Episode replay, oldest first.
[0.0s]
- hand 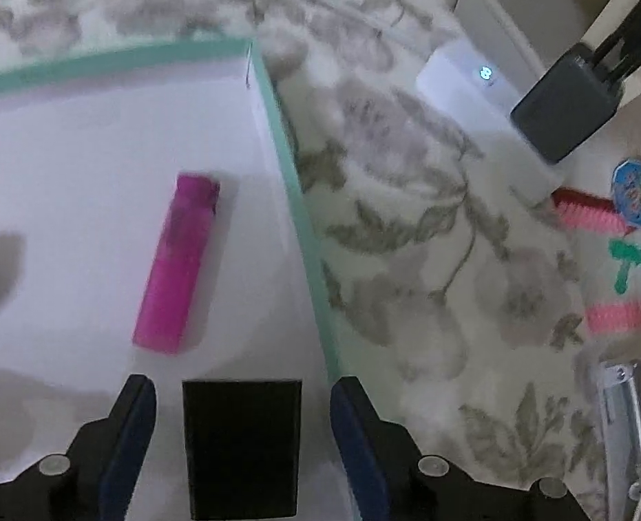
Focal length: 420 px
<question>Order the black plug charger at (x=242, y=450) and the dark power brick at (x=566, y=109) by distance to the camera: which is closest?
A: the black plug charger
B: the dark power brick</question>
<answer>A</answer>
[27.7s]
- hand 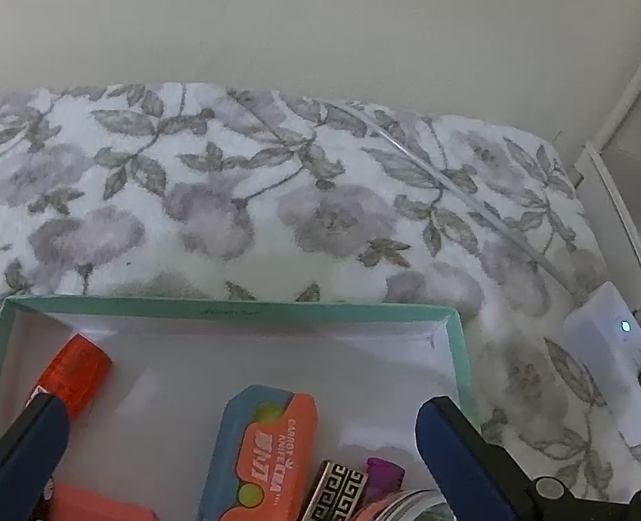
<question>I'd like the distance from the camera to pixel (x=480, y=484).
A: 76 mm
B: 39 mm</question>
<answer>A</answer>
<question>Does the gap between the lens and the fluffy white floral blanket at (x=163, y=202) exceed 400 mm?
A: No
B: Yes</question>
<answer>A</answer>
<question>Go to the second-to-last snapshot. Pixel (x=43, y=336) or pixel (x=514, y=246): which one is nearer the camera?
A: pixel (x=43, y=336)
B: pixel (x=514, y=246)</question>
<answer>A</answer>
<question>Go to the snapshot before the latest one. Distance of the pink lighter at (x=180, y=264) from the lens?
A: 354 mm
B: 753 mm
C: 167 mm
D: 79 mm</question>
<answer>C</answer>
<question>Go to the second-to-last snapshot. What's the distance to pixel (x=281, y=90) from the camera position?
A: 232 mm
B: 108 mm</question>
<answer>A</answer>
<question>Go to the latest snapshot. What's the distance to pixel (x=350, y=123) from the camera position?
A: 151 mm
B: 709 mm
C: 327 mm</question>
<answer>C</answer>
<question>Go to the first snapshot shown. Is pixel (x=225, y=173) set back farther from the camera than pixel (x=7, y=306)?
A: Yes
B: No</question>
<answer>A</answer>
